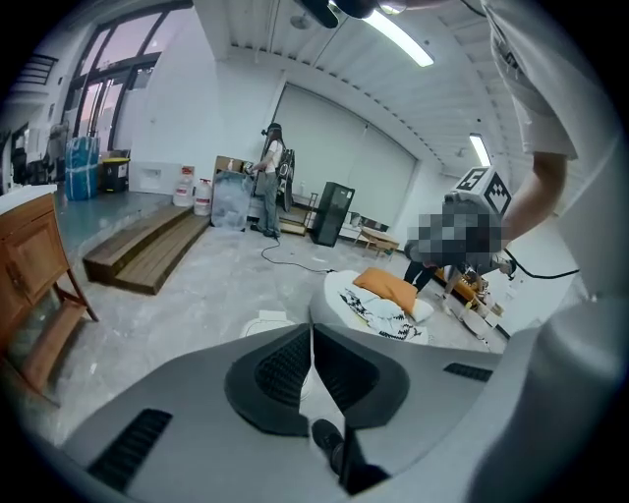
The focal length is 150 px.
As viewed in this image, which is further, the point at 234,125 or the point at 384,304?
the point at 234,125

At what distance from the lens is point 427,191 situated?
3367mm

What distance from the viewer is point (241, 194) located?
1.79 metres

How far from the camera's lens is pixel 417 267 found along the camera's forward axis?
1.68m

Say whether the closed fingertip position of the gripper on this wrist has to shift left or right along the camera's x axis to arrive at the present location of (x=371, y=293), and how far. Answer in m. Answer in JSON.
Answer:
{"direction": "right", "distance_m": 0.480}

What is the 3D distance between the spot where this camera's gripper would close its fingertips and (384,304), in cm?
109.3

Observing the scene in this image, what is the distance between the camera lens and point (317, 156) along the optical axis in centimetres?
244.2

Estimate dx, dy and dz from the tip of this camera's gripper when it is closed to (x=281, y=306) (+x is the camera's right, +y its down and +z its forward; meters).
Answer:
(-0.234, 0.353, 0.972)

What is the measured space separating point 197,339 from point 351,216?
10.536 ft

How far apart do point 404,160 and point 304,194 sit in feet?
8.83

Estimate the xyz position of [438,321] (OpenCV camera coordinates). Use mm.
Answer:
(1654, 899, 1475)

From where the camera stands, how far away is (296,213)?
8.741 ft

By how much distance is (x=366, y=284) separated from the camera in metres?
1.21

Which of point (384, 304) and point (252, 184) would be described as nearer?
point (384, 304)

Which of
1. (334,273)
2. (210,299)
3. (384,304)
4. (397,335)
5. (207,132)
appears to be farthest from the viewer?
(207,132)

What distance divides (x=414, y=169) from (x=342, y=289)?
399.7 cm

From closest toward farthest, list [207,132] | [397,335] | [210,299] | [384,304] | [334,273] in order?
[397,335] → [210,299] → [384,304] → [334,273] → [207,132]

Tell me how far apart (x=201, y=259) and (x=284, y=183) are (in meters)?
1.36

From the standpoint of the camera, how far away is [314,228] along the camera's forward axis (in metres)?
2.70

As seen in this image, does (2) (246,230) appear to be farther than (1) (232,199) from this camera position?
Yes

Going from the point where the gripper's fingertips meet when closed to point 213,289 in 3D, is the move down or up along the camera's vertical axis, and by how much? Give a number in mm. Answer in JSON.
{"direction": "down", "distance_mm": 224}

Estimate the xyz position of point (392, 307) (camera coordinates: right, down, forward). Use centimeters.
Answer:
(57.5, 39.3, 94.0)

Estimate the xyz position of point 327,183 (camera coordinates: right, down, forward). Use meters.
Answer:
(0.276, -1.171, 2.354)

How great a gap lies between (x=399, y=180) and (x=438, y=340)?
3.49m

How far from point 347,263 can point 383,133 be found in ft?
9.70

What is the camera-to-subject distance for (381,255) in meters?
3.24

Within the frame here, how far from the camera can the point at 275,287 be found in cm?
125.3
